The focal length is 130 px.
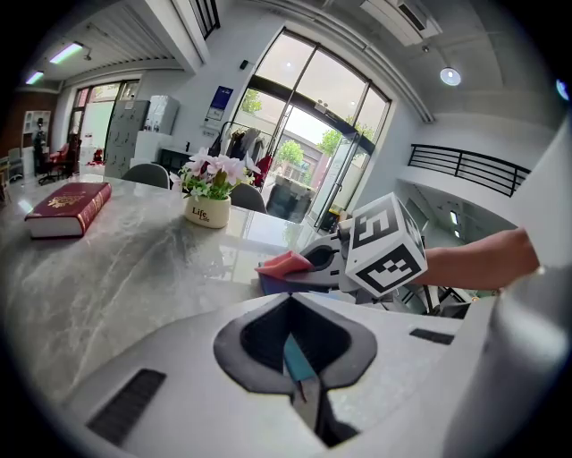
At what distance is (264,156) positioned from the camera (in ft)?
8.557

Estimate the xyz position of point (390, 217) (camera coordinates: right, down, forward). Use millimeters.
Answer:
(98, -9, 110)

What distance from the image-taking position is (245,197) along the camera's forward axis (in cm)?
73.0

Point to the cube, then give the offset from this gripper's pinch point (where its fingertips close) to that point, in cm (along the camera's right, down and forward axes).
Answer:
(385, 244), offset (7.5, -3.9, -1.1)

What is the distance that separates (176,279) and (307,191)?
2.169 meters

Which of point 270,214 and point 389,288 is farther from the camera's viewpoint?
point 270,214

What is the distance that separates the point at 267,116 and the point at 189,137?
1.713 m

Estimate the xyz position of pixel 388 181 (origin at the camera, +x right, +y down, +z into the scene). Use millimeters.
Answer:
(2967, -1362, 3307)

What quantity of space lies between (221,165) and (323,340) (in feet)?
1.057

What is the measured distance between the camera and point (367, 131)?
9.785 feet

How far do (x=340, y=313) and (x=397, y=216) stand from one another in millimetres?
99

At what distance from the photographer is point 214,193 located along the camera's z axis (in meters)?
0.314

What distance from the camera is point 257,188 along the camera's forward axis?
8.790 feet

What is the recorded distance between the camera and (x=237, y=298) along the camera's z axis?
0.193 meters

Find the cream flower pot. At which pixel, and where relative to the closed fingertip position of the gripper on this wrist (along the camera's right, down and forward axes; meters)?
[207,211], offset (-0.209, -0.094, 0.204)

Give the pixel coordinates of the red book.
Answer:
(67, 207)

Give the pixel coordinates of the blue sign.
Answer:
[220, 102]

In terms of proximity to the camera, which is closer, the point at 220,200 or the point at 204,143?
the point at 220,200

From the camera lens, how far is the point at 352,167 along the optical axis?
3.251 metres

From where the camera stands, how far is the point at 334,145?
3134 mm

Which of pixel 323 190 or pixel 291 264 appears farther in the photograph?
pixel 323 190
